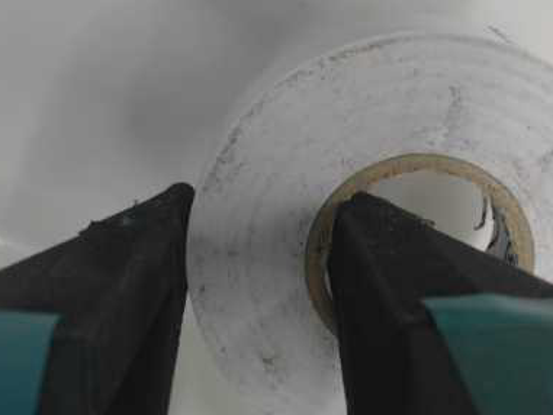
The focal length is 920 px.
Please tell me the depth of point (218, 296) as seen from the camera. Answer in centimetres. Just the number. 12.8
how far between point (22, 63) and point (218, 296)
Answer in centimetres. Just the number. 8.1
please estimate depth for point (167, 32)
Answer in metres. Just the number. 0.182
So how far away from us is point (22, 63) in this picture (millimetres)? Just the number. 183
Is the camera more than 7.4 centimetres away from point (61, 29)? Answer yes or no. yes
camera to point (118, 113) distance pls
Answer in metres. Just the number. 0.186
